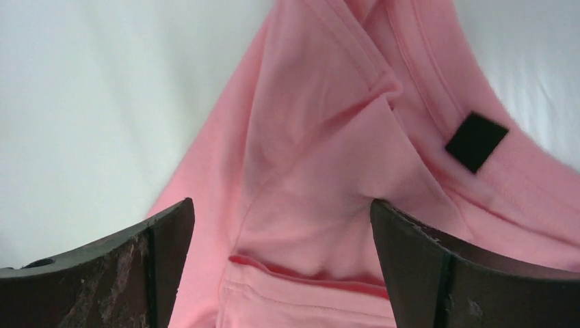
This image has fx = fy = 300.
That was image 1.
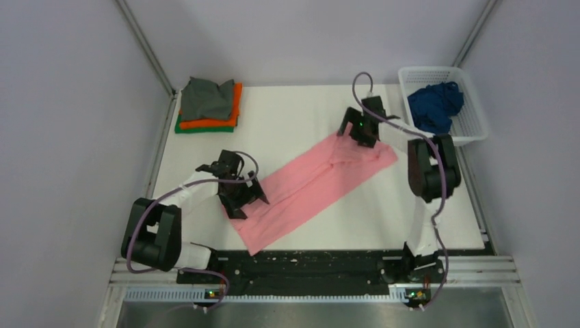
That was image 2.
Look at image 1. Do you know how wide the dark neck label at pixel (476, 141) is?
roughly 2.0 cm

